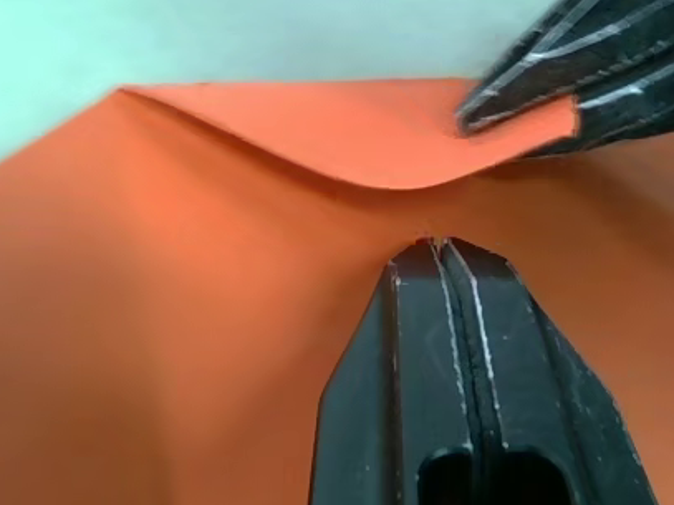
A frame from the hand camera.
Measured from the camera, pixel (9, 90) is 10 cm away.
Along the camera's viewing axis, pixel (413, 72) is 13 cm out.
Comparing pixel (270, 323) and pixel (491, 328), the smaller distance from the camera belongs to pixel (491, 328).
